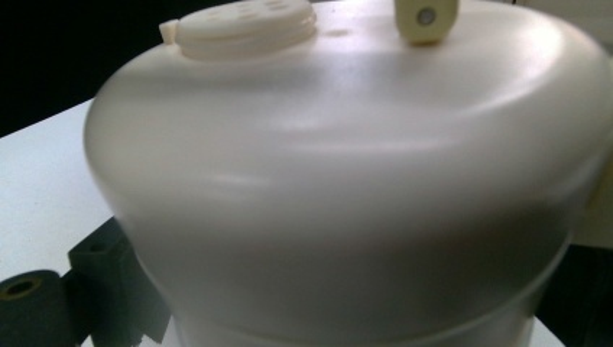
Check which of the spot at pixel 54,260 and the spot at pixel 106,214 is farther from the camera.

the spot at pixel 106,214

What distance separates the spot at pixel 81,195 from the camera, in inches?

8.5 inches

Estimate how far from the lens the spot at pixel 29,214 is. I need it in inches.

8.1 inches

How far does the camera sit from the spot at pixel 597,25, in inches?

39.2 inches

